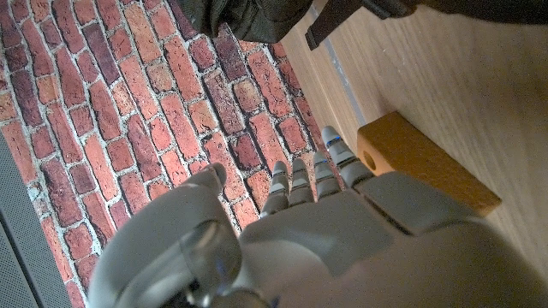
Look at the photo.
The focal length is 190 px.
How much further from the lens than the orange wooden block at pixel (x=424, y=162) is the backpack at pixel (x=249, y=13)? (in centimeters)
4.6 centimeters
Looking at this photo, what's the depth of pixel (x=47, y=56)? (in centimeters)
60.3 centimeters
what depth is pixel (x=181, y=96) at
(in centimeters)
54.2 centimeters
